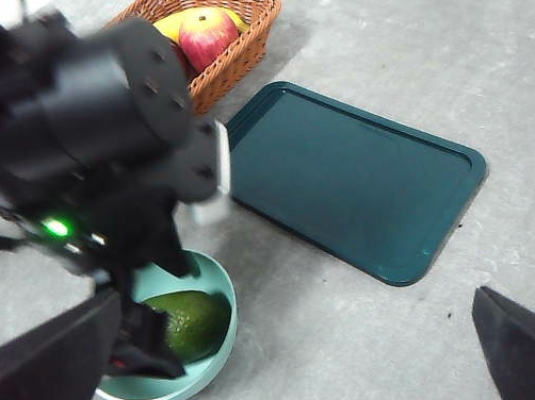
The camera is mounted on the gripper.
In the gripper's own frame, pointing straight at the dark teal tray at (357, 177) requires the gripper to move down.
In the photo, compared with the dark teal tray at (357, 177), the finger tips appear lower.
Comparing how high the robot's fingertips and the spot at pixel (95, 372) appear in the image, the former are higher.
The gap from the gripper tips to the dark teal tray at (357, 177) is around 35.4 cm.
